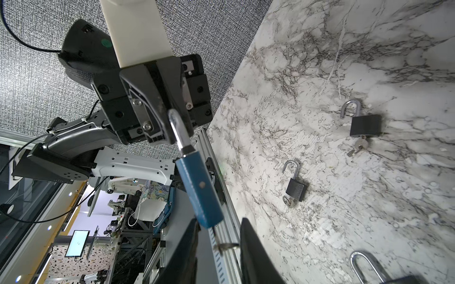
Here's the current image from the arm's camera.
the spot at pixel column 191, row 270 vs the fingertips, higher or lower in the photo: Lower.
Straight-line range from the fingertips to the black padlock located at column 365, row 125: 0.248 meters.
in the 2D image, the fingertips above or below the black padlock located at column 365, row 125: Below.
